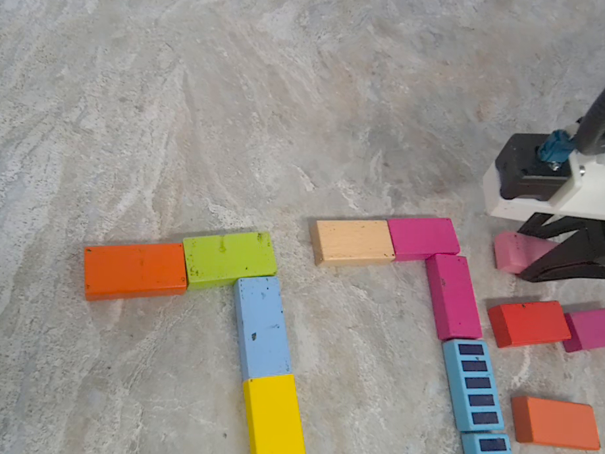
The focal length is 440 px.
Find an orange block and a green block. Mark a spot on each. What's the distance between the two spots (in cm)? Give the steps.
Orange block: at (124, 270), depth ≈ 27.3 cm
Green block: at (230, 257), depth ≈ 29.4 cm
Offset across the image ≈ 6.4 cm
Depth offset = 29.4 − 27.3 = 2.1 cm
Total distance = √(offset across the image² + depth offset²) = √(6.4² + 2.1²) = 6.7 cm
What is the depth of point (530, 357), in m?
0.349
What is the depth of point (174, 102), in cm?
34.5
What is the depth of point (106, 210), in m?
0.299
